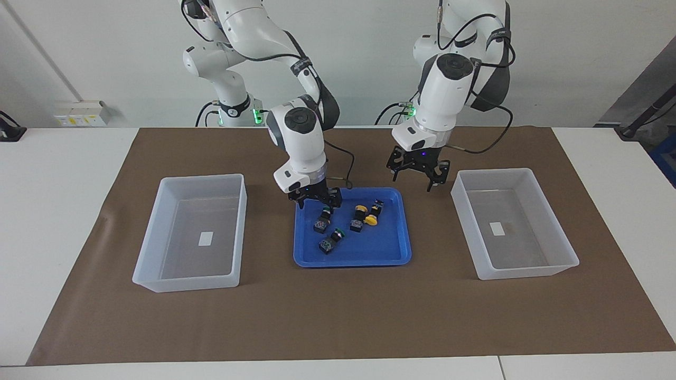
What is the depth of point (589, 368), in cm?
78.6
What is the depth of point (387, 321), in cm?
83.3
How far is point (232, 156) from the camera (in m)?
1.15
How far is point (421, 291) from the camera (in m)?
0.88
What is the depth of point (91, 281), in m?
0.87
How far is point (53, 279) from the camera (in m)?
0.87
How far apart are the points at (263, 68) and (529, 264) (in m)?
1.51
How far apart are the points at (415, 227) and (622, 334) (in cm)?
57.9
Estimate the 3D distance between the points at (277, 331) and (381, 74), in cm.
145.4
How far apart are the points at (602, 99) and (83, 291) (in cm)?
272.2
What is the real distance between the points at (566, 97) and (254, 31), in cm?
205.0
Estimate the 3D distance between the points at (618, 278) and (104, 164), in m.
1.64
